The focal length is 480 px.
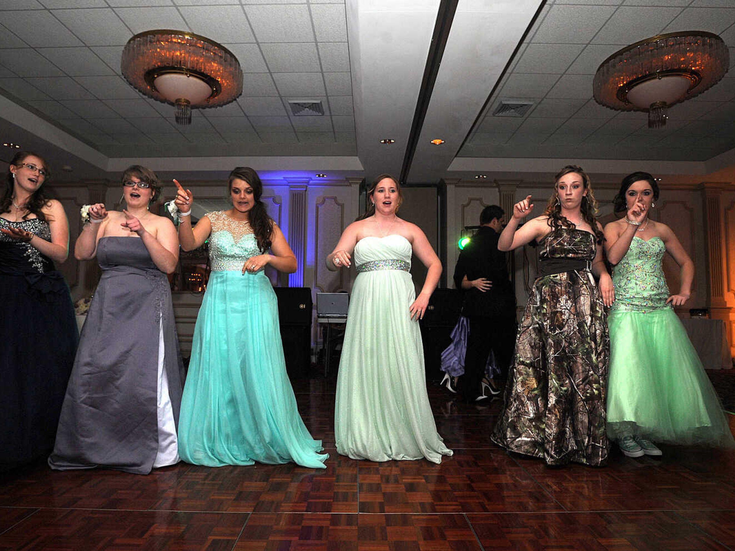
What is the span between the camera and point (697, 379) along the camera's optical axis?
287 centimetres

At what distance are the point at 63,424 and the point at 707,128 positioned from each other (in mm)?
8056

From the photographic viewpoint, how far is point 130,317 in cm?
255

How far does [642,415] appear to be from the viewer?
2.75 meters

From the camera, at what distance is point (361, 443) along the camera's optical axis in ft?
8.84

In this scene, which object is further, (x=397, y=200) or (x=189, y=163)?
(x=189, y=163)

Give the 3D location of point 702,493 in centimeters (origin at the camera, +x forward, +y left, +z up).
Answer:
(232, -157, -102)

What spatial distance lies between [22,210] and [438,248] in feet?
23.6

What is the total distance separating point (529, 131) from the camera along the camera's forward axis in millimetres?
7015

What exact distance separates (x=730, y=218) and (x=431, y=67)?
6.86 meters

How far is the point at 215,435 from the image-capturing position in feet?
8.44

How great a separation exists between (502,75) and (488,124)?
2025mm

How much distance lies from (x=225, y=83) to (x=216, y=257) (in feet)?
6.83

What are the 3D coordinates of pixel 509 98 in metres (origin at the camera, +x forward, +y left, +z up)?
(5.89, -1.70, 2.13)

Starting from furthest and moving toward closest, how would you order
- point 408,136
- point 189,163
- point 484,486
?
point 189,163 > point 408,136 > point 484,486

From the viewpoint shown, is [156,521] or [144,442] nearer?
[156,521]

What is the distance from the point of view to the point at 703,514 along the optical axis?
81.7 inches

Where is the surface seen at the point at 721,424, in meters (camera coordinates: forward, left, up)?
(2.83, -2.02, -0.85)

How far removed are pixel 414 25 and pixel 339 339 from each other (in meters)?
4.65

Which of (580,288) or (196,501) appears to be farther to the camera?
(580,288)

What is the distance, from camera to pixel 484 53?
170 inches

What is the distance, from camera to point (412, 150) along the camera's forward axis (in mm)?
6854

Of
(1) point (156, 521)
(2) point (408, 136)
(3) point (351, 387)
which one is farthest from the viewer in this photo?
(2) point (408, 136)
